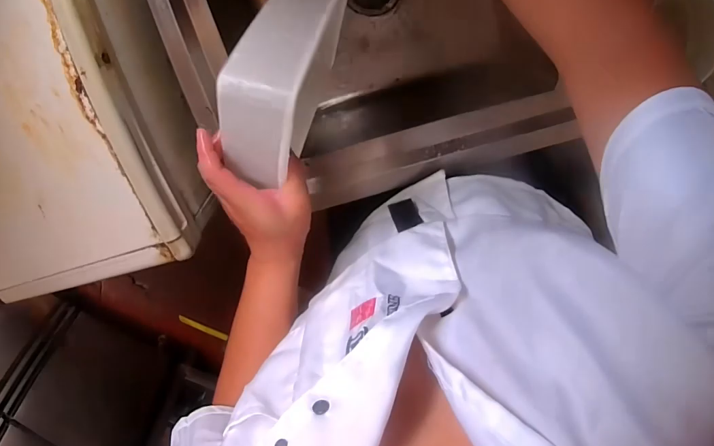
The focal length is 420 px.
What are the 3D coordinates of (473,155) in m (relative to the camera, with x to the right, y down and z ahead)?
(0.172, -0.098, 0.594)

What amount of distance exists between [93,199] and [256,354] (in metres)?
0.31

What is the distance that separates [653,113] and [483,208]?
1.029ft

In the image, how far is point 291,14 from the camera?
1.237ft

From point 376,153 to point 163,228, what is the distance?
32.6 centimetres

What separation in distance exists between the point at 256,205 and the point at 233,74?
132mm

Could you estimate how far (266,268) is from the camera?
44.4 centimetres

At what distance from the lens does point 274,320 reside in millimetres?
443

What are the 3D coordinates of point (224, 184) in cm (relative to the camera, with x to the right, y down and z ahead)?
(-12.9, -3.6, 39.1)

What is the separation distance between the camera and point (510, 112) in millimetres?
573

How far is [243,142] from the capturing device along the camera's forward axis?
1.230 feet

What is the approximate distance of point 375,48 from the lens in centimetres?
75.5

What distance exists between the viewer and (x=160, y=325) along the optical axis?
1.93 m

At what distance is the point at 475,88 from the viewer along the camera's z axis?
776 millimetres

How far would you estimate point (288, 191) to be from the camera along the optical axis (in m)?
0.41

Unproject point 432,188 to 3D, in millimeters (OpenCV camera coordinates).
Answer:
(101, -46, 557)
